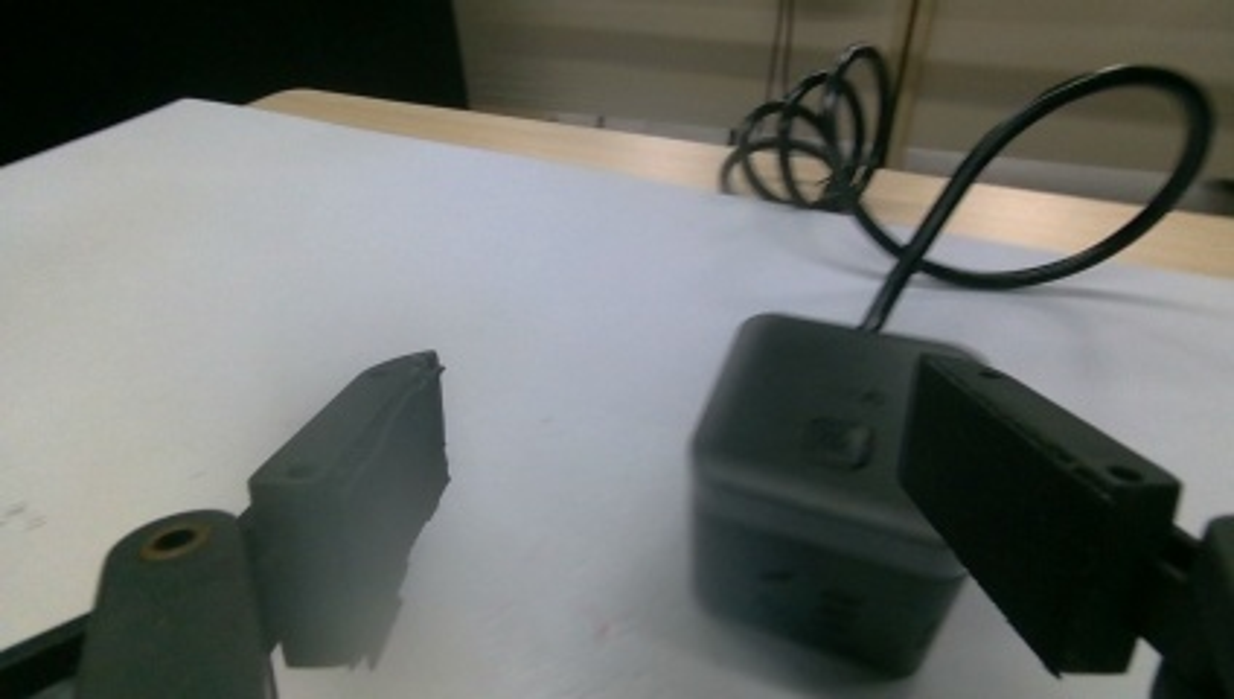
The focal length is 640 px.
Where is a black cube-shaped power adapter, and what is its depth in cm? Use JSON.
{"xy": [825, 560], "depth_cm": 13.1}
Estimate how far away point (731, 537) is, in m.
0.139
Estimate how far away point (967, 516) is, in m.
0.084
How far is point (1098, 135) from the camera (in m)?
1.165
